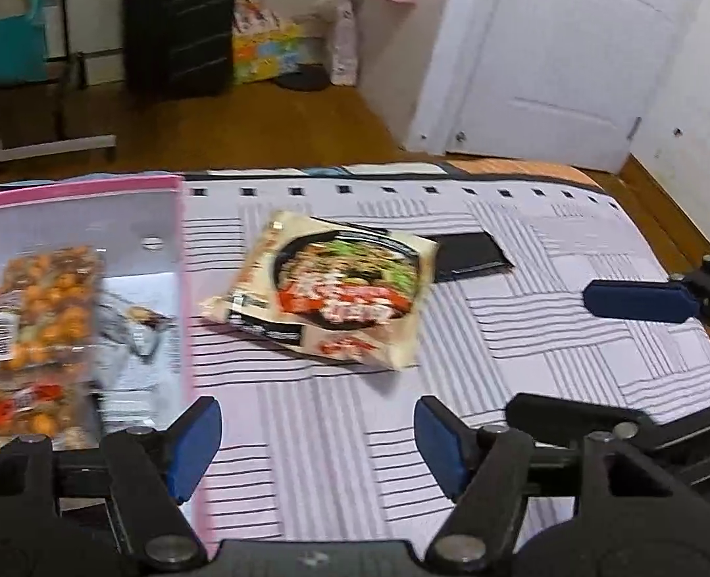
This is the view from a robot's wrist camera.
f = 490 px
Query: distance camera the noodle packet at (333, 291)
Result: 381 mm.
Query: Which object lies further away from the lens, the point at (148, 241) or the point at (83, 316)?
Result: The point at (148, 241).
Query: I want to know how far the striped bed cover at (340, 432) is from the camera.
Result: 355 mm.
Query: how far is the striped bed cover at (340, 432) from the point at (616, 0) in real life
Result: 1560 mm.
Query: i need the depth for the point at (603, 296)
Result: 209 mm.
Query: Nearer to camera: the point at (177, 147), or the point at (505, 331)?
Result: The point at (505, 331).
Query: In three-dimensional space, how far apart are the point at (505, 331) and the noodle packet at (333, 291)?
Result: 182 mm.
